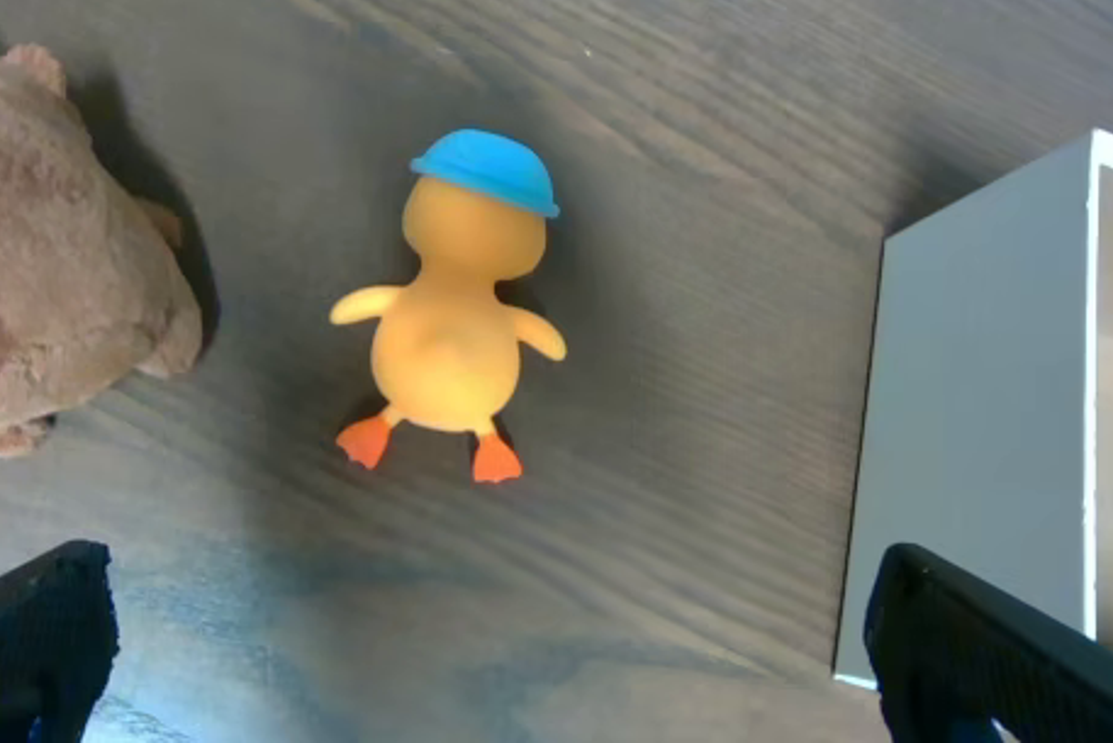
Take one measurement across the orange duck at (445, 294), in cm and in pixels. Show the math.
True span ≈ 9.7 cm
Endpoints: (438, 143), (453, 433)
Span in the image = sqrt((453 - 438)^2 + (433 - 143)^2) = 290 px
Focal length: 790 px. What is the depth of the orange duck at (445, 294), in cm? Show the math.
Distance from the camera = focal length * true span / span in the image = 790 * 9.7 / 290 = 26.4 cm
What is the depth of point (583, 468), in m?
0.291
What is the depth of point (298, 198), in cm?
29.6
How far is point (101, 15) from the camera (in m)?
0.300
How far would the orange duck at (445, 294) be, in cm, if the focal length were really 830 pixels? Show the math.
Distance from the camera = focal length * true span / span in the image = 830 * 9.7 / 290 = 27.8 cm
